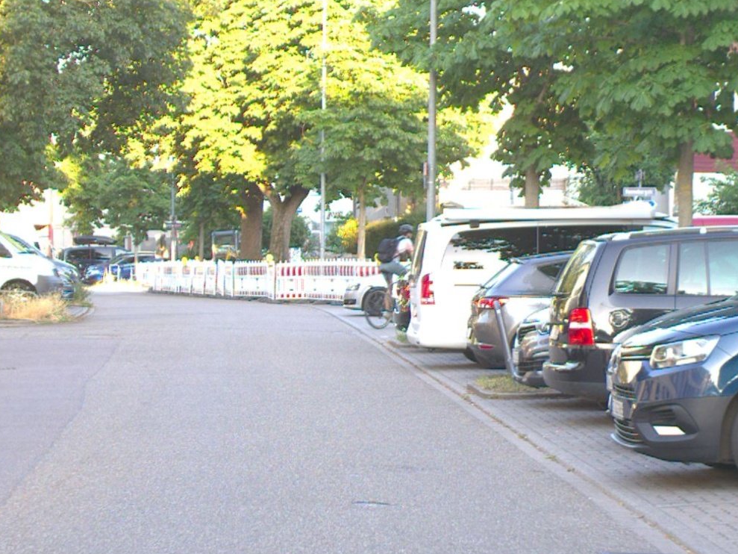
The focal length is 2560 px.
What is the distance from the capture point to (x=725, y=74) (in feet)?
84.9

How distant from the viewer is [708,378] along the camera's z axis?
15.9m

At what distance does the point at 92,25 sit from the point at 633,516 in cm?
3403

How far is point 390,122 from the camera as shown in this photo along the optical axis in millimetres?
69525

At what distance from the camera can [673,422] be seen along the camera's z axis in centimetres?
1603

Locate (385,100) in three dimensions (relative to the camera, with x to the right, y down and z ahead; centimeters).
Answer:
(44, -479, 6989)

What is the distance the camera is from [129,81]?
5492 cm

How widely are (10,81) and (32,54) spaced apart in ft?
10.6

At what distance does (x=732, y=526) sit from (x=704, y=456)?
44.1 inches

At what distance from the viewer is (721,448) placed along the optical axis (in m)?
15.8

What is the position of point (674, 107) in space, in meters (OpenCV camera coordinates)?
(3.05, -1.68, 25.54)

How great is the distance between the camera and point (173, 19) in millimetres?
49384

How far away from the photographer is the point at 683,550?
541 inches

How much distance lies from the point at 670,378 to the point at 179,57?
3585 centimetres

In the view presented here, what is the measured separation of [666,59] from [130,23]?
80.7ft

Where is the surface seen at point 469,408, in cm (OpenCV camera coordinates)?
(99, 129, 2508)

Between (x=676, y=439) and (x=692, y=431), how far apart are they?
1.09 ft

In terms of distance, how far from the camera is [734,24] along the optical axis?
84.2ft
